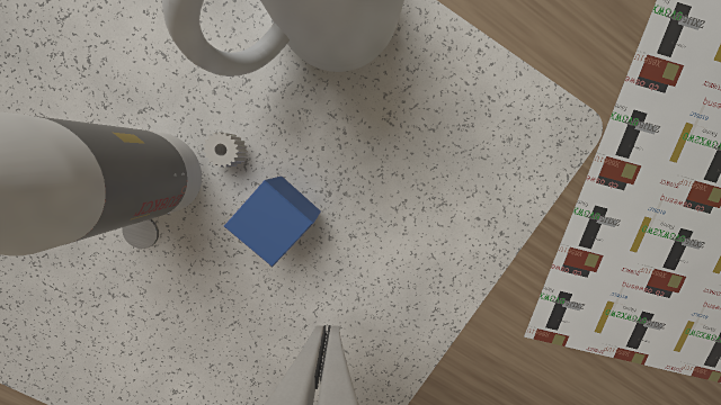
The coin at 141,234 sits 6.9 in from the camera.
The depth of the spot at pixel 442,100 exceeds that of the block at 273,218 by 0.9 in.
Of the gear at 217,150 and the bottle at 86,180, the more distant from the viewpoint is the gear.
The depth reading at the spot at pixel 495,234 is 7.1 in.
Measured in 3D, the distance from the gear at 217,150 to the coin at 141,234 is 3.1 in.
